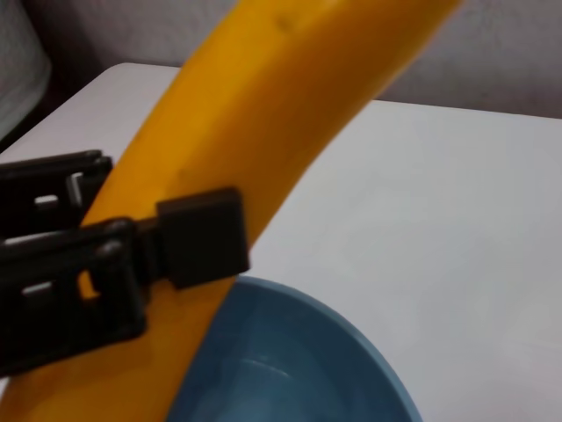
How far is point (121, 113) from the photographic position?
2.268 feet

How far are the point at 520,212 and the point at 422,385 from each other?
0.508ft

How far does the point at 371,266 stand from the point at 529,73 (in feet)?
0.76

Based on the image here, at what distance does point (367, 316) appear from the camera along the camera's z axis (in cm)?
36.0

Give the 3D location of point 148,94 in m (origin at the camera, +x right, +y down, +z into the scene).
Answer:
(-0.183, -0.156, 0.709)

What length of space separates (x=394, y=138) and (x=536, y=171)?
0.422 feet

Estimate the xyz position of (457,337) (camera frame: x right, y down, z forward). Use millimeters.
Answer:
(105, 77, 332)

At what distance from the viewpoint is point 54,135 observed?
2.289 ft

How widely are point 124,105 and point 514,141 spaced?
0.49 meters

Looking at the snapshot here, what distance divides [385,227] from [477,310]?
0.10m

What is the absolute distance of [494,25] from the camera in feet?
1.48

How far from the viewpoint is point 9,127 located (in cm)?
70.5

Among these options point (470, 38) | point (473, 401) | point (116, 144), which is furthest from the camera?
point (116, 144)

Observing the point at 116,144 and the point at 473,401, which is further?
the point at 116,144

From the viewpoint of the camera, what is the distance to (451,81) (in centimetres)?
51.7

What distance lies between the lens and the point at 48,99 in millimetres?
819

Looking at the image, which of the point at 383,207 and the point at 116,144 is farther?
the point at 116,144

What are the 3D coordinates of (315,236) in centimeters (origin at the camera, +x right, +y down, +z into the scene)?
(2.3, 1.9, 43.1)

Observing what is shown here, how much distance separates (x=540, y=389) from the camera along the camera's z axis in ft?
0.97

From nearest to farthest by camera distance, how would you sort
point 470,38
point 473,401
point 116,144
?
point 473,401, point 470,38, point 116,144

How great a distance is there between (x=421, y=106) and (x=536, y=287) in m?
0.23

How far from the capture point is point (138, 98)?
0.71 meters

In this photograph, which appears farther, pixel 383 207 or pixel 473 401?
pixel 383 207
